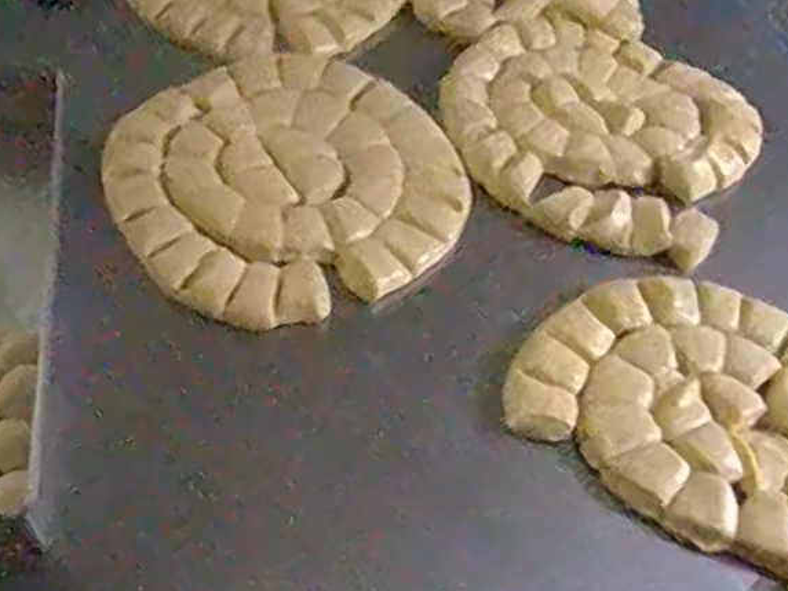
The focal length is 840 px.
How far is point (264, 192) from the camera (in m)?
0.710
